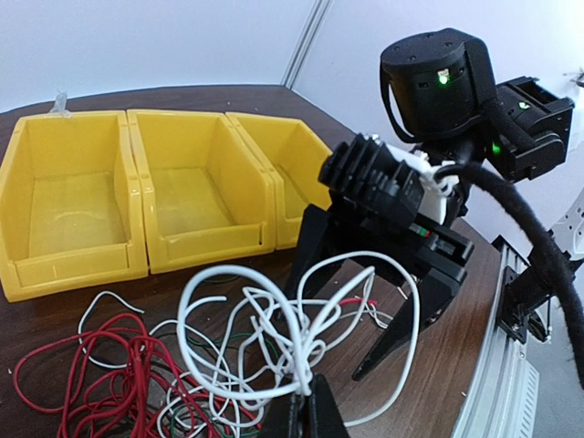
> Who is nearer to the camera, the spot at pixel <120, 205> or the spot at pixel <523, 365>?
The spot at pixel <120, 205> is nearer.
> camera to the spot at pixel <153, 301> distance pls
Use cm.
I'd say 23.4cm.
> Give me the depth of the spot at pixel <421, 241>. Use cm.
Approximately 16.9cm.
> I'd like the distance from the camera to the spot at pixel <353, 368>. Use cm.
It's roughly 26.0cm from the lens.
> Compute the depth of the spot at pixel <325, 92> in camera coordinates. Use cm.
It's about 77.7cm away.
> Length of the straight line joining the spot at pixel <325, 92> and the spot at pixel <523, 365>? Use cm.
My estimate is 76.2cm.
